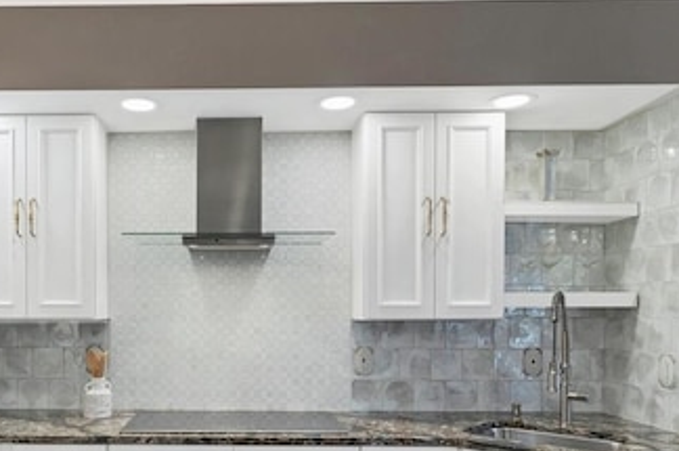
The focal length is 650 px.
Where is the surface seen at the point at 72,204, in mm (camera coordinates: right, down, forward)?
(-1174, -98, 2747)

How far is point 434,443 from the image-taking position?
2586 millimetres

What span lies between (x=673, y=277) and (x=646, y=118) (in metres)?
0.71

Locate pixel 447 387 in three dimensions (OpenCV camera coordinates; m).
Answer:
(0.51, 0.78, 3.21)

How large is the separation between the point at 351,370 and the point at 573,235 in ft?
4.02

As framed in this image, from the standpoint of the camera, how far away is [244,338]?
3.12m

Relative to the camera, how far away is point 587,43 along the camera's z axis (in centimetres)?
279

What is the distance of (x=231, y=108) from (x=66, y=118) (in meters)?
0.73

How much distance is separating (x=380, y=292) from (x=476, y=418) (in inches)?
29.6

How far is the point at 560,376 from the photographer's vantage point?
2.87 metres

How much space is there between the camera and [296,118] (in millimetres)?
3031

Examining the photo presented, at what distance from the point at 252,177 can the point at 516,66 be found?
44.8 inches

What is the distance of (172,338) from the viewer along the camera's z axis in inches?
121

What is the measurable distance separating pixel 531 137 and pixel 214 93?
62.1 inches

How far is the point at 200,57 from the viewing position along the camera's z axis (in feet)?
8.52

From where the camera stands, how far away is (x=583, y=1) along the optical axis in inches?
111

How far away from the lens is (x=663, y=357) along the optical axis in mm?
2859

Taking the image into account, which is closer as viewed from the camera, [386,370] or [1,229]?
[1,229]

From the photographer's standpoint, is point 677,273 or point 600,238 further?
point 600,238

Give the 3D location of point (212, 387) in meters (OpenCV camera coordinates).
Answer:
(-0.62, 0.79, 3.07)
